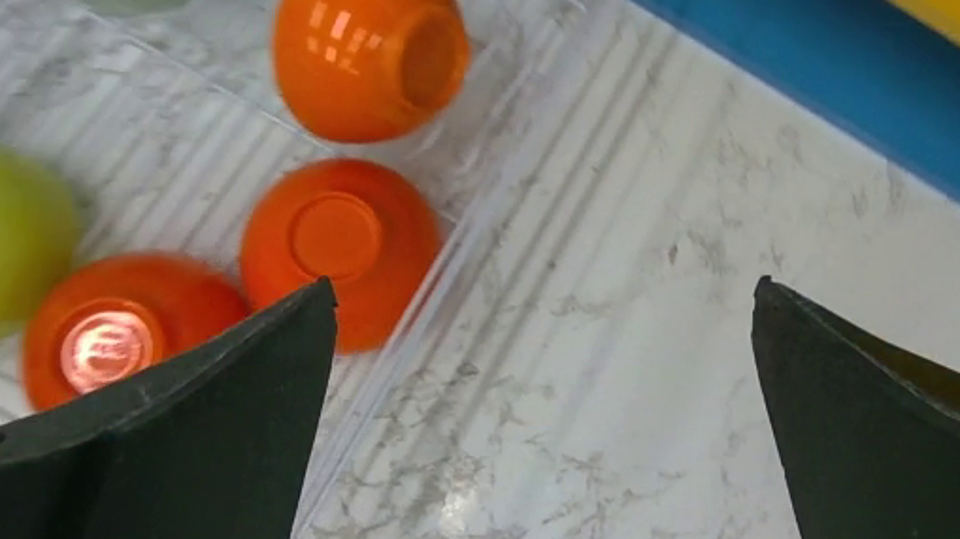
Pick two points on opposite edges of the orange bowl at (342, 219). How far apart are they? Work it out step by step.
Physical size: about 9.2 cm
Edge pixels: (260, 203), (415, 289)
Apparent size = sqrt((415 - 260)^2 + (289 - 203)^2) = 177 px
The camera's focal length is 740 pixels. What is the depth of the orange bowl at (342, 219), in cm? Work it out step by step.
Distance = focal length * physical size / apparent size = 740 * 9.2 / 177 = 38.5 cm
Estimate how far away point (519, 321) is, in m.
0.453
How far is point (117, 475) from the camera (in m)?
0.076
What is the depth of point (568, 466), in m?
0.436
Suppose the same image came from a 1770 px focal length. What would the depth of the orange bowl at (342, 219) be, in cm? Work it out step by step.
Distance = focal length * physical size / apparent size = 1770 * 9.2 / 177 = 92.0 cm
